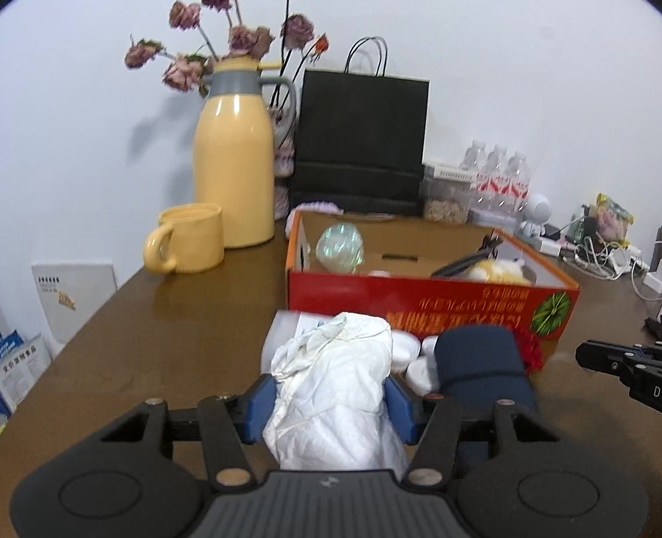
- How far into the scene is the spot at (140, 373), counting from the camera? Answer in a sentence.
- The spot at (140, 373) sits about 23.4 cm away.
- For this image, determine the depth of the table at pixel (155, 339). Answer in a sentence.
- I'd say 27.8 cm.
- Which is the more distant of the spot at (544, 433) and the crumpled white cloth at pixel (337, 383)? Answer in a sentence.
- The crumpled white cloth at pixel (337, 383) is more distant.
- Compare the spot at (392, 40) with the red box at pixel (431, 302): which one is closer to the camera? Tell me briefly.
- Looks like the red box at pixel (431, 302).
